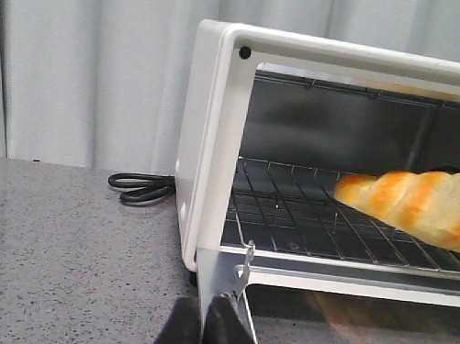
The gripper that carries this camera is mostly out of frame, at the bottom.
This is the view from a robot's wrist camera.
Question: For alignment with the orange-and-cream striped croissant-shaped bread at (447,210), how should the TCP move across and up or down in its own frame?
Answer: 17.8 centimeters to the right, 4.9 centimeters down

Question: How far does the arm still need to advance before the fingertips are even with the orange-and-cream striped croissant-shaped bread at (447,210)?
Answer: about 20.6 centimeters

